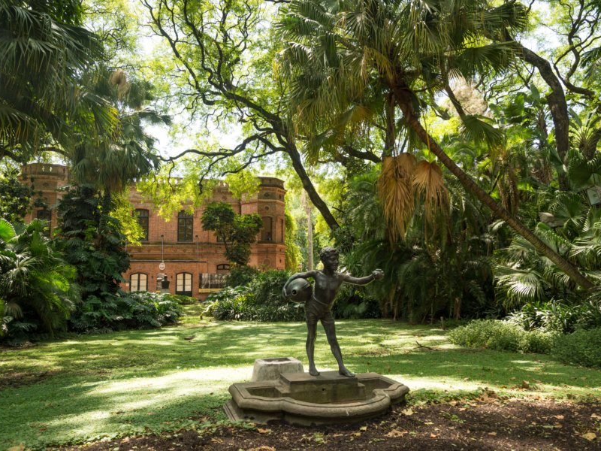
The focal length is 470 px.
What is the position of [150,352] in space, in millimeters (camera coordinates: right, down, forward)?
(-3072, 2610, 9637)

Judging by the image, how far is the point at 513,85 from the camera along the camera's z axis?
1988 cm

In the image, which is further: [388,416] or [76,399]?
[76,399]

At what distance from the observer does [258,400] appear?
431 cm

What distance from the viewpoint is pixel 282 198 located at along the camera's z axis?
120 feet

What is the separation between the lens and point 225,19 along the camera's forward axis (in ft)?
59.0

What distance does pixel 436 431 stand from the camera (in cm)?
417

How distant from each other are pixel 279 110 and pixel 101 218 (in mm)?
7648

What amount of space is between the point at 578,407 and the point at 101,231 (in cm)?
1455

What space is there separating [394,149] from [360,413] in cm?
572

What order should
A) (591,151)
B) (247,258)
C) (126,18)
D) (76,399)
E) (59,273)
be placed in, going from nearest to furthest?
1. (76,399)
2. (59,273)
3. (591,151)
4. (126,18)
5. (247,258)

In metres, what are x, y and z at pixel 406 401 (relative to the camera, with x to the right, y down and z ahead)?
(1.12, 1.86, 4.96)

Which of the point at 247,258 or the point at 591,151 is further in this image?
the point at 247,258

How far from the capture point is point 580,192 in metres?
11.0

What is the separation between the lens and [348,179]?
21.8 m

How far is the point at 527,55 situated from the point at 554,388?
1147cm

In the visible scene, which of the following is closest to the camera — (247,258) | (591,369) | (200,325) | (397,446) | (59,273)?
(397,446)

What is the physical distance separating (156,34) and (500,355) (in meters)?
17.2

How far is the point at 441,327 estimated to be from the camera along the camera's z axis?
42.9ft

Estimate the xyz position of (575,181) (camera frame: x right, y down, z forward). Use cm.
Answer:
(585, -93, 988)

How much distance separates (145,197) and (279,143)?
275 inches

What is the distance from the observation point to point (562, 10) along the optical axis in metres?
18.7
